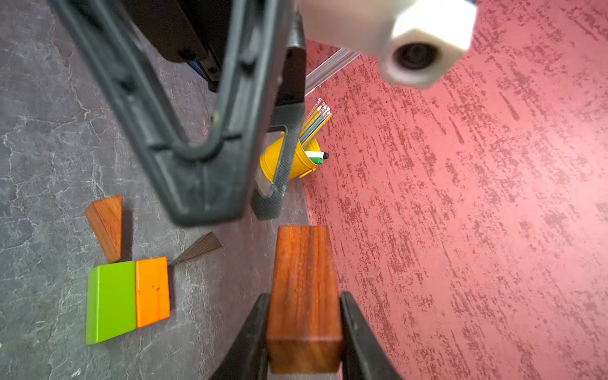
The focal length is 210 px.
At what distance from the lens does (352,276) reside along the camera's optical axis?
50.8 cm

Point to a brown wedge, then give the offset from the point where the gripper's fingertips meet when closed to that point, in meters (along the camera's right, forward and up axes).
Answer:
(304,262), offset (0.001, 0.008, 0.016)

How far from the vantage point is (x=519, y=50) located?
415 mm

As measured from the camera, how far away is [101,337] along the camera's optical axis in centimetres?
18.4

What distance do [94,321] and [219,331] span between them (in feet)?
0.485

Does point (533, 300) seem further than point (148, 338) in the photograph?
Yes

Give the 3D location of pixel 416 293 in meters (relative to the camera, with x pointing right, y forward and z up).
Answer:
(0.232, 0.423, -0.199)

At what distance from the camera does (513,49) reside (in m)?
0.421

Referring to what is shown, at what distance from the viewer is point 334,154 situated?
24.32 inches

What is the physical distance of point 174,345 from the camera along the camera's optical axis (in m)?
0.246

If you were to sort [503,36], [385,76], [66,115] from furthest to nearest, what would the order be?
[503,36] > [66,115] > [385,76]

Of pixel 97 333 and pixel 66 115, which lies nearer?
pixel 97 333

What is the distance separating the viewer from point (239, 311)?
326 millimetres

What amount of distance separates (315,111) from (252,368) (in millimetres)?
428

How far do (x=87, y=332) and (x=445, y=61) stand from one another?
1.086 feet

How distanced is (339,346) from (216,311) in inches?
11.03

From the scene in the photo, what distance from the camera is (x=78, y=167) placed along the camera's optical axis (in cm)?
23.5

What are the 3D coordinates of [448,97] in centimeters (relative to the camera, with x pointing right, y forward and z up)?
(32.8, 47.1, 18.3)
